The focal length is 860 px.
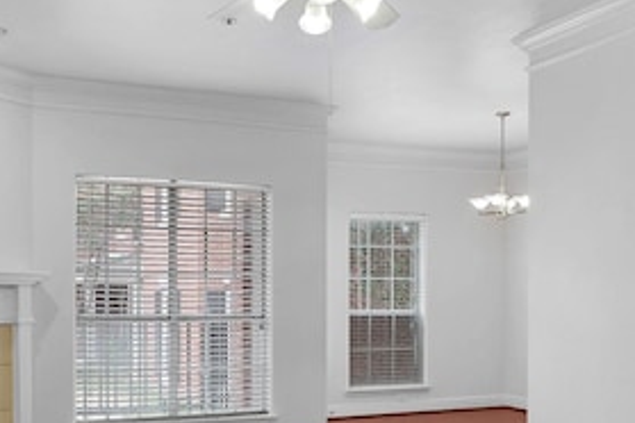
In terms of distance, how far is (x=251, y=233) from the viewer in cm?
718

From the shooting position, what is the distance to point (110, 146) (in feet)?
21.8

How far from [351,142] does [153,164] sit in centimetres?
300

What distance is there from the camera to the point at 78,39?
550 cm

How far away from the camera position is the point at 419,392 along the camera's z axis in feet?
31.1

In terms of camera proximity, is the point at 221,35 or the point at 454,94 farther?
the point at 454,94

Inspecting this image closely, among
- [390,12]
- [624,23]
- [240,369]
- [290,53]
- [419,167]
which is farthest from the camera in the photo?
[419,167]

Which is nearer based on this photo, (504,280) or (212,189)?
(212,189)

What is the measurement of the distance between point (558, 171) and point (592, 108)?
43 centimetres

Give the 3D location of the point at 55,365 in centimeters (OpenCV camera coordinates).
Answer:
(-194, 114, 627)

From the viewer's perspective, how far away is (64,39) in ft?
18.0

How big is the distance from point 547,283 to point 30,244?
3.65 meters

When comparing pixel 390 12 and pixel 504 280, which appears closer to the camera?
pixel 390 12

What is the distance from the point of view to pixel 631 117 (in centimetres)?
477

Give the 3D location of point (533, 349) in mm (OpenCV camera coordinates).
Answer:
(1354, 867, 5389)

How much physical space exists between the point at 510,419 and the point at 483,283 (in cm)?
169

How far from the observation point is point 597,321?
4885 mm

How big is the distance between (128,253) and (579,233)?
3431 millimetres

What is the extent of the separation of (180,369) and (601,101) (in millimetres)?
3756

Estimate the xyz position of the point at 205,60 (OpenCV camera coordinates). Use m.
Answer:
(-0.76, -1.01, 5.98)

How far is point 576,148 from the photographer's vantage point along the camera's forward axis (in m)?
5.14

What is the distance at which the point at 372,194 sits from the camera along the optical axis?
371 inches

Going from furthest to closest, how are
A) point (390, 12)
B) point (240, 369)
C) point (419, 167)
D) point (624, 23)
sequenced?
point (419, 167) > point (240, 369) > point (624, 23) > point (390, 12)
